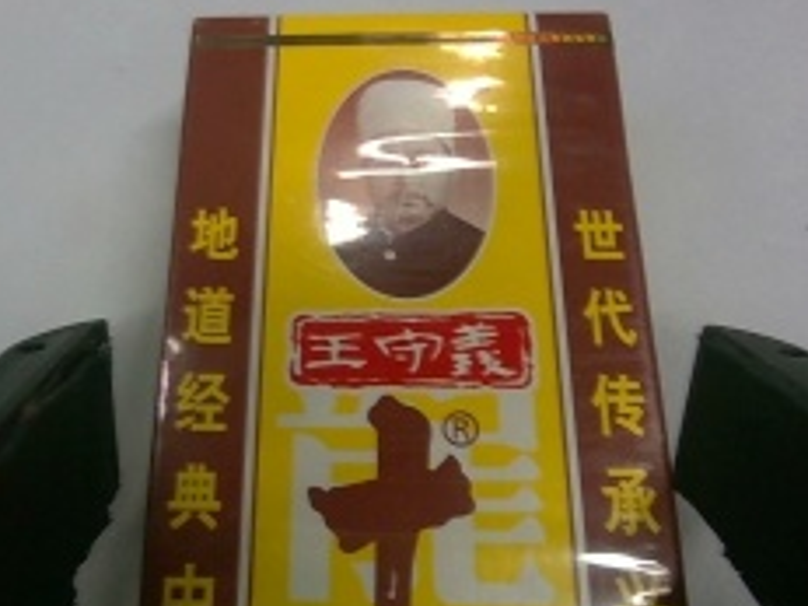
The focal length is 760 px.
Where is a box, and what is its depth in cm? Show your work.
Position in the image: (414, 579)
Edge pixels: (158, 391), (655, 386)
Apparent size = sqrt((655 - 158)^2 + (391 - 386)^2) = 497 px
Real size: about 5.8 cm
Depth = focal length * real size / apparent size = 760 * 5.8 / 497 = 8.9 cm
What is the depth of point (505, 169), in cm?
9.8
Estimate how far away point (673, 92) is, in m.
0.129
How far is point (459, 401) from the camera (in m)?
0.087
